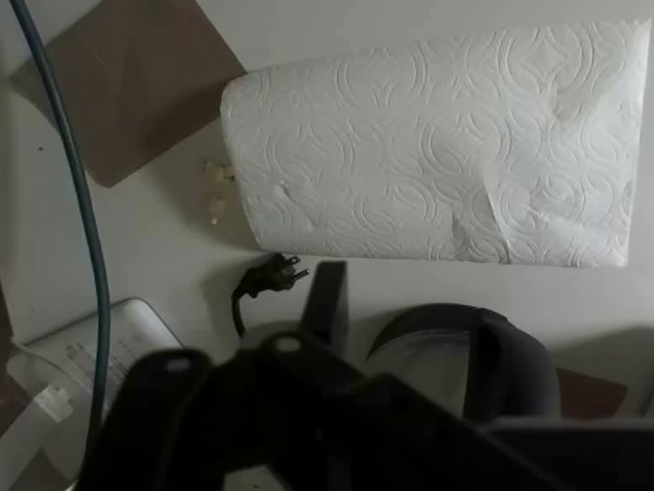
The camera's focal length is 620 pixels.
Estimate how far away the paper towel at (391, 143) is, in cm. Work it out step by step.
Real span ≈ 28.2 cm
Endpoints: (226, 143), (637, 143)
Apparent span = 637 - 226 = 411 px
Distance from the camera = focal length * real span / apparent span = 620 * 28.2 / 411 = 42.5 cm
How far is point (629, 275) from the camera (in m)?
0.468
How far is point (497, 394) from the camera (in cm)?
35.6
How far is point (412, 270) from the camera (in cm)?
49.7
